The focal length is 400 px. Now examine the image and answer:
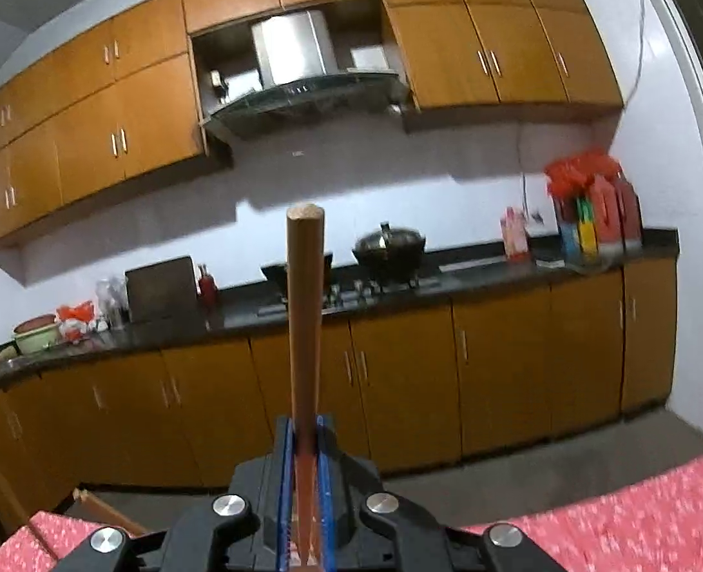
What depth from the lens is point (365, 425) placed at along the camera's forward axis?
1.492 m

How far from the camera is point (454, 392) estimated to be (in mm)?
1474

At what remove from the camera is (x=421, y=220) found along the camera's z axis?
196.2 cm

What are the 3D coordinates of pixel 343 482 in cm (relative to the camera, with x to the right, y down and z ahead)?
(-0.1, 4.6, 8.6)

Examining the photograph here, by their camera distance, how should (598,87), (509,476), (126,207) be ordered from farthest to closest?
1. (126,207)
2. (598,87)
3. (509,476)

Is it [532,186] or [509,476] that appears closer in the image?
[509,476]

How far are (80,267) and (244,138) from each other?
4.140ft

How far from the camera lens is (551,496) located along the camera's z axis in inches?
47.35

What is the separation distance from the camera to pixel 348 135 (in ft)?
6.307

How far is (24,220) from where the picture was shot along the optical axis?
5.253 feet

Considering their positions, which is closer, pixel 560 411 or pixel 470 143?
pixel 560 411

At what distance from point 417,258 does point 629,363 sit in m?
1.099

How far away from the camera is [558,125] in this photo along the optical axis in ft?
6.204

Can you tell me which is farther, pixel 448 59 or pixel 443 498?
pixel 448 59

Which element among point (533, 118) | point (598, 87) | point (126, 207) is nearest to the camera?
point (598, 87)

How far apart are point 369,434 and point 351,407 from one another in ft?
0.458

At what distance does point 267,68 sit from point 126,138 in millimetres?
724

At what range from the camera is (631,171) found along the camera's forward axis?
1635 millimetres

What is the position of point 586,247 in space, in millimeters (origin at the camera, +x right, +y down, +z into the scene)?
(1167, -216, 1717)

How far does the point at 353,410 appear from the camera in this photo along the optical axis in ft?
4.867

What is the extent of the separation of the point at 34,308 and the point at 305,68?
7.348 feet

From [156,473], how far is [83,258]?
135.6cm

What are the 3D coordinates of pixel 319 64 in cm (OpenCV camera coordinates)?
(-11.6, -99.6, 158.1)
